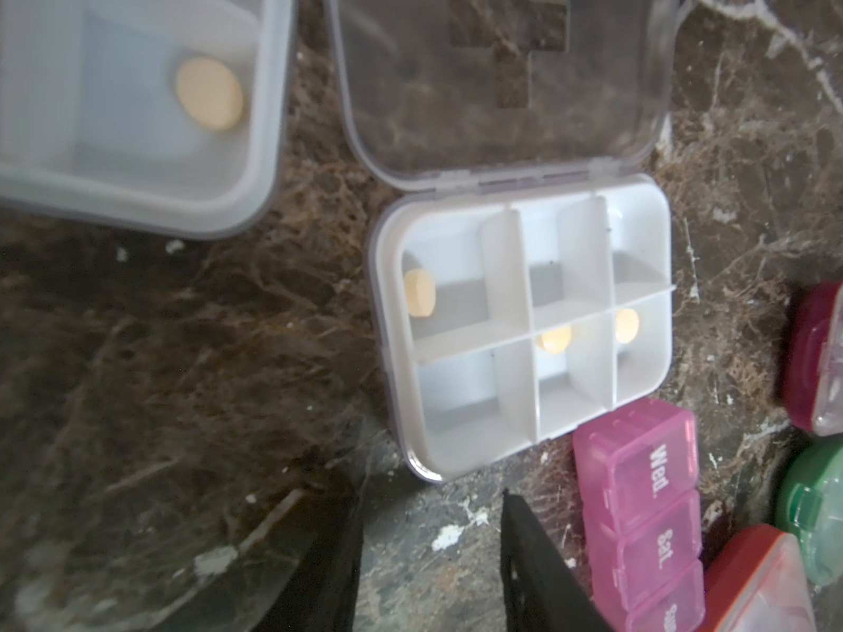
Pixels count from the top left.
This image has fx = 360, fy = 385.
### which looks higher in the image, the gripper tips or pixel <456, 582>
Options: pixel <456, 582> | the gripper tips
the gripper tips

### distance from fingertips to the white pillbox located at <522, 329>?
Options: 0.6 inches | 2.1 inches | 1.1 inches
2.1 inches

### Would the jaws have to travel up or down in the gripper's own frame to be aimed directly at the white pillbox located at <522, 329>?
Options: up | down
up

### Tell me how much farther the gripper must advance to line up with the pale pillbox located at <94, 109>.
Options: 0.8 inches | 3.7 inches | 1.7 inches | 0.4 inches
0.4 inches

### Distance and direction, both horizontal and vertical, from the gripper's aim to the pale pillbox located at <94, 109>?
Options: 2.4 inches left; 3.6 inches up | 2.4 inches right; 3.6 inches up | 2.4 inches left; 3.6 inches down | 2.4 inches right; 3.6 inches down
2.4 inches left; 3.6 inches up

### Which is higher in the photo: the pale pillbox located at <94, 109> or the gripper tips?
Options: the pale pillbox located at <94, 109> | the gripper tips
the pale pillbox located at <94, 109>

